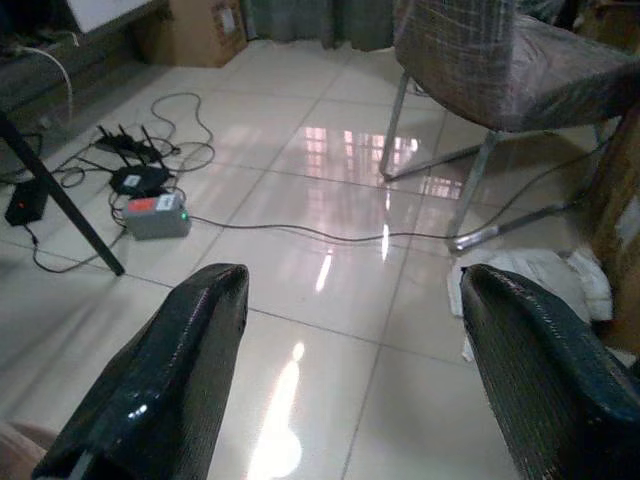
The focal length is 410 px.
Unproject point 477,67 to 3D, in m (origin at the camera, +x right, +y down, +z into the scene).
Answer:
(0.281, -0.312, 0.739)

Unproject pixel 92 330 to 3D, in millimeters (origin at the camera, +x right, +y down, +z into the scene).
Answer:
(-567, 225, 995)

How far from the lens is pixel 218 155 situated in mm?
1465

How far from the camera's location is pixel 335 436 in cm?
78.4

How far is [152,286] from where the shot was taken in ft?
3.532

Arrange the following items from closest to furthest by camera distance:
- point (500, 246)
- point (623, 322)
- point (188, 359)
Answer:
point (188, 359) → point (623, 322) → point (500, 246)

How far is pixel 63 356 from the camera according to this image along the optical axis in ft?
3.114

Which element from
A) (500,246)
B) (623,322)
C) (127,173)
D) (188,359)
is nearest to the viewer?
(188,359)

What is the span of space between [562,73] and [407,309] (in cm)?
60.8

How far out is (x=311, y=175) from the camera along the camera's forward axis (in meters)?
1.338

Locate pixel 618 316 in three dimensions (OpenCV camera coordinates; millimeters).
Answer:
(590, 155, 808)

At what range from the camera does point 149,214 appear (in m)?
1.123

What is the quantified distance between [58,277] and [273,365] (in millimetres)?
694

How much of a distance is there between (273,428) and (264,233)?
54.3cm

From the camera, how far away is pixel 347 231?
115.0cm

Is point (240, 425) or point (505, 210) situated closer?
point (240, 425)

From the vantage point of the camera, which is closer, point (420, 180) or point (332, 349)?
point (332, 349)

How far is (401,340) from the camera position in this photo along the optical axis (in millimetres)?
906

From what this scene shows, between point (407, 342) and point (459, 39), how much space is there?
2.018ft

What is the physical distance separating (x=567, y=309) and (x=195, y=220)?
49.08 inches

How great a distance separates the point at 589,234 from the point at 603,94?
0.367 m

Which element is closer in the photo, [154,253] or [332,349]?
[332,349]

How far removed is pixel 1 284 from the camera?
113.1 cm
